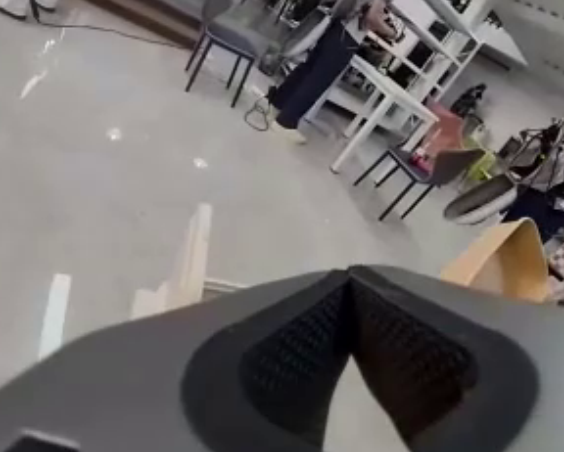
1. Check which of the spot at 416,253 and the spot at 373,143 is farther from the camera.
spot at 373,143
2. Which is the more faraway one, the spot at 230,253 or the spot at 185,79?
spot at 185,79
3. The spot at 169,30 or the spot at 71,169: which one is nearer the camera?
spot at 71,169
